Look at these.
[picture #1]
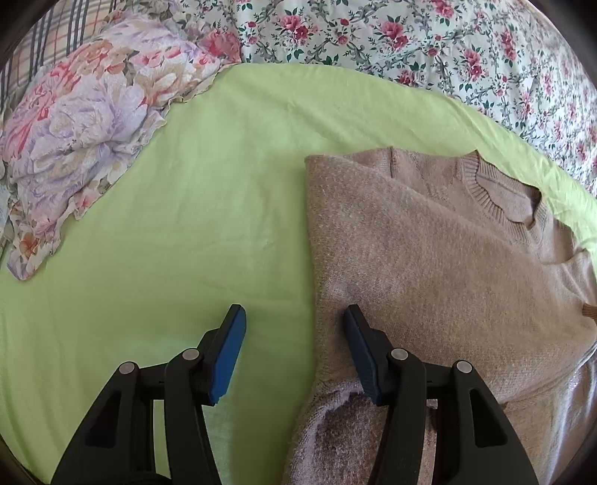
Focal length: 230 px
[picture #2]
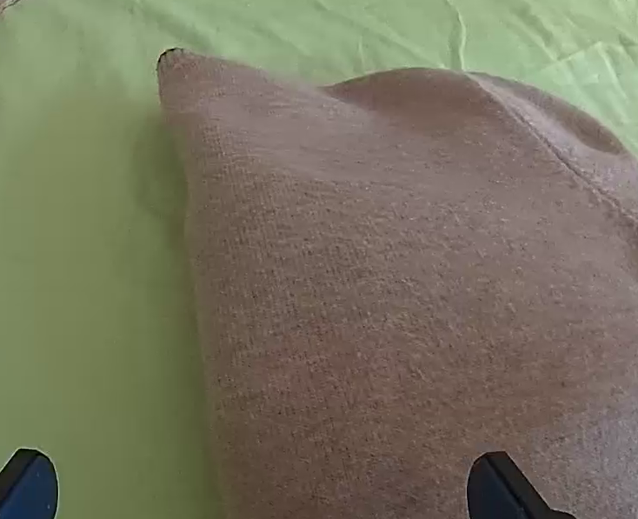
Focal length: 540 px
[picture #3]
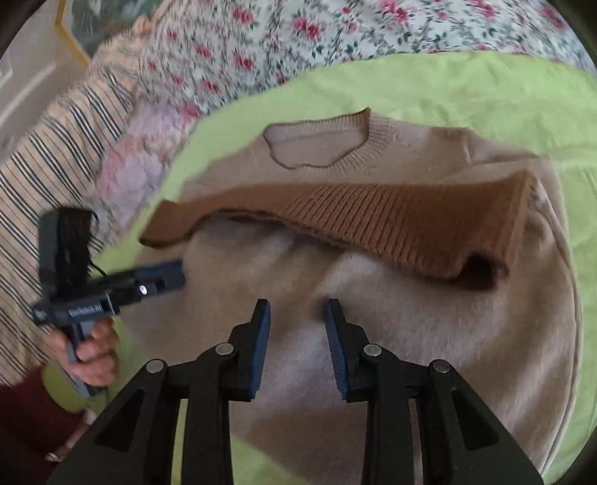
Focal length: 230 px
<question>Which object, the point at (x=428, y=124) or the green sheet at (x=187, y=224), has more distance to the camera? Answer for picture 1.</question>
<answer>the point at (x=428, y=124)</answer>
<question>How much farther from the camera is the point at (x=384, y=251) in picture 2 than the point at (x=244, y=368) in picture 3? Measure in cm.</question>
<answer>10.8 centimetres</answer>
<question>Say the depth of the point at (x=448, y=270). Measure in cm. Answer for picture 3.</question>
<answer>around 9.4 centimetres</answer>
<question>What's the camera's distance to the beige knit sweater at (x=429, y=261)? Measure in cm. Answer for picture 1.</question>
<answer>around 12.8 centimetres</answer>
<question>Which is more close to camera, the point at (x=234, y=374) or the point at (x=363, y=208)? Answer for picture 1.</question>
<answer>the point at (x=234, y=374)</answer>
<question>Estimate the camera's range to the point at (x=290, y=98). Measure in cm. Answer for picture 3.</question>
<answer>around 33.2 centimetres</answer>
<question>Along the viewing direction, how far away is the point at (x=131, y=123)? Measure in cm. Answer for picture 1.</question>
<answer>around 20.8 centimetres</answer>
